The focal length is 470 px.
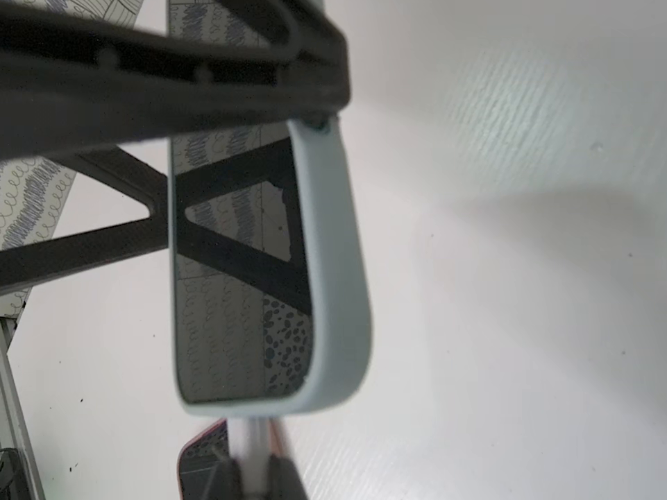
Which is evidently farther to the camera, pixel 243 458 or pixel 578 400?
pixel 578 400

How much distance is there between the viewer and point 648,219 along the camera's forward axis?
0.576 feet

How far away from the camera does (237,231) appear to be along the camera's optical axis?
0.361 feet

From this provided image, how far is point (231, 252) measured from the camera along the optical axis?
0.11 meters

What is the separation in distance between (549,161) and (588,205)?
0.02 m

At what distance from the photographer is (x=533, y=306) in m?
0.19

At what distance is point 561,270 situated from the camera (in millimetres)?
187

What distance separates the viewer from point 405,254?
0.732ft

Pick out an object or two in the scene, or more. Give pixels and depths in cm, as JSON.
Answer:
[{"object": "white plug", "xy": [257, 450], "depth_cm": 9.1}]

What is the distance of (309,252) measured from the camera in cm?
8.4

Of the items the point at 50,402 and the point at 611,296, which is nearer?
the point at 611,296

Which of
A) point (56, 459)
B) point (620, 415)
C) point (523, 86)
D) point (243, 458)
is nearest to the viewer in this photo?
point (243, 458)

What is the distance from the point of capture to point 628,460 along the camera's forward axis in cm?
16.6

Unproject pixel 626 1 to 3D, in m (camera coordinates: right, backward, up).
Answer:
(0.106, -0.194, 0.088)

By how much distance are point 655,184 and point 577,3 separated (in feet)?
0.25

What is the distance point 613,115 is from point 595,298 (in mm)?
62

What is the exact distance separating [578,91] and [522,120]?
0.02 meters

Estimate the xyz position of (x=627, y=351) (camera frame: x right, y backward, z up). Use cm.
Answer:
(9.1, -17.1, -3.0)
